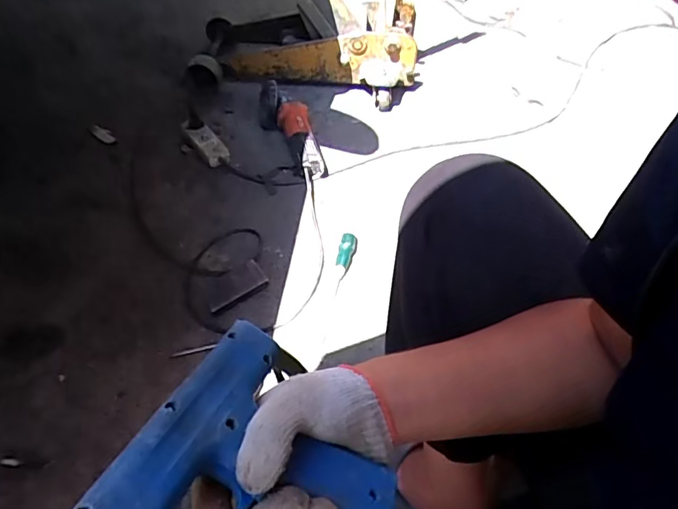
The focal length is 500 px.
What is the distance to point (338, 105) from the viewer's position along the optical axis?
1281 mm

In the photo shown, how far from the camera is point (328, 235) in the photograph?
3.349 ft

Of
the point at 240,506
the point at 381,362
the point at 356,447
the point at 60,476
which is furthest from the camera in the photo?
the point at 60,476

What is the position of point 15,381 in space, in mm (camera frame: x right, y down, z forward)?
(-541, 212, 852)

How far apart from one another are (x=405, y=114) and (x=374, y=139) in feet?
0.43

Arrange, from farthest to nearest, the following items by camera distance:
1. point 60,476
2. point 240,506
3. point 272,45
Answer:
point 272,45
point 60,476
point 240,506

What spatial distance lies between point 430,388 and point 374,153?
89.1cm

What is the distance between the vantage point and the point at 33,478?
2.467 feet

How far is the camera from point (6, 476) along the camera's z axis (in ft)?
2.46

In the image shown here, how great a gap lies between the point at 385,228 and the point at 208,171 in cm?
42.8

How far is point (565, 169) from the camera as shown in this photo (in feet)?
4.21

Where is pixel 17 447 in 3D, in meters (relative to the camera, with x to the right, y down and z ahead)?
(-0.488, 0.292, 0.775)

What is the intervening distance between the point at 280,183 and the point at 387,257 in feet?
0.99

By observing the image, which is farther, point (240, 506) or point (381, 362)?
point (381, 362)

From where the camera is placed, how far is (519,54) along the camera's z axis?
1428 mm

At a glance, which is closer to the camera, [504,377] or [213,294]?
[504,377]

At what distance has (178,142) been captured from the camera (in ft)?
4.18

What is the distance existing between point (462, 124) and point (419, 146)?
0.13 m

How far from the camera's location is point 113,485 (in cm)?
24.3

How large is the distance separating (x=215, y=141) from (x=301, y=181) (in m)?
0.24

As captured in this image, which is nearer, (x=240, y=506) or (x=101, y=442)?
(x=240, y=506)

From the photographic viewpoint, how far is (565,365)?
1.265ft

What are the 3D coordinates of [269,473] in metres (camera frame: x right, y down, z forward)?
(-0.038, 0.119, 0.275)
